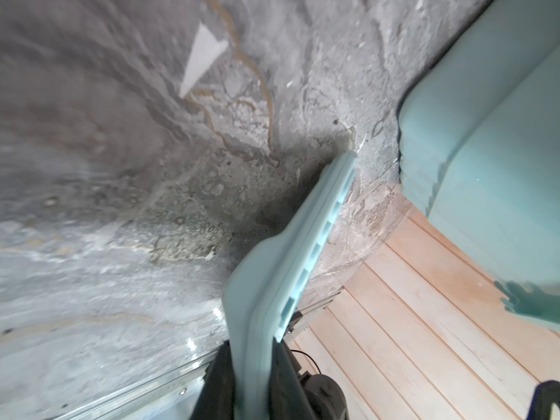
Which of the surface at 200,54 and the surface at 289,304 is the camera farther from?
Answer: surface at 289,304
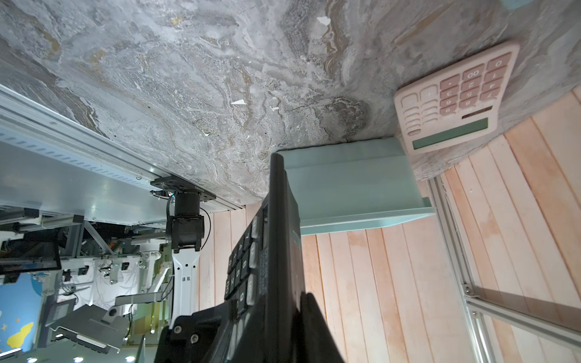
Which of the surface at 424,338 and the surface at 382,202 is the camera farther from?
Answer: surface at 424,338
